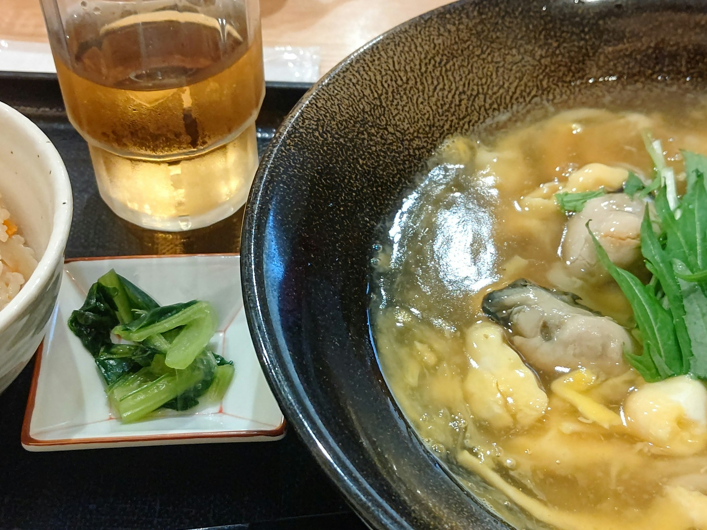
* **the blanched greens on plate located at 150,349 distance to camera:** 12.4 inches.
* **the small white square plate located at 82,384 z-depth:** 12.4 inches.
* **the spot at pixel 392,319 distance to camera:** 12.3 inches.
